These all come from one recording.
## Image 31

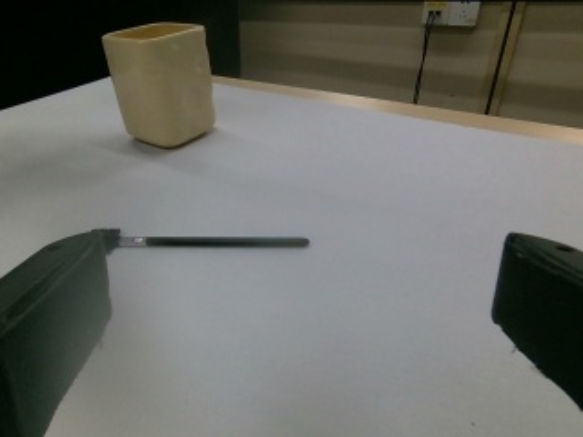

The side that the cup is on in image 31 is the left.
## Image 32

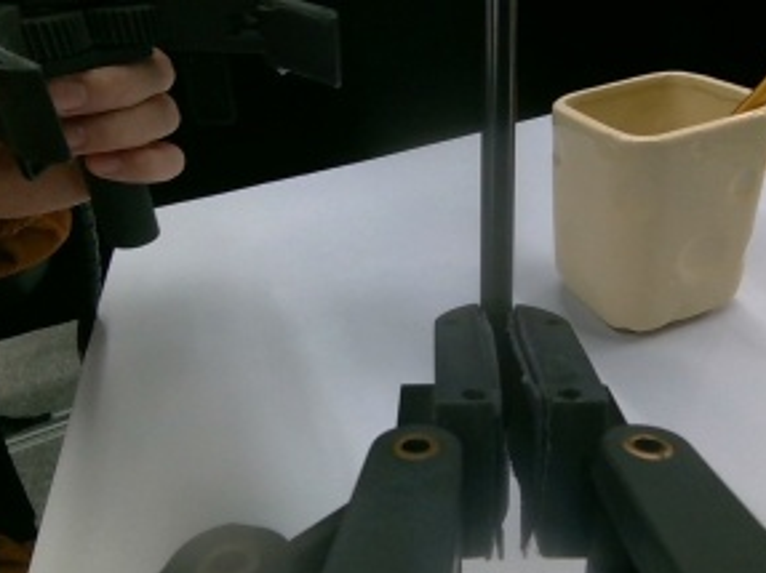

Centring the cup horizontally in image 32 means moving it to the left.
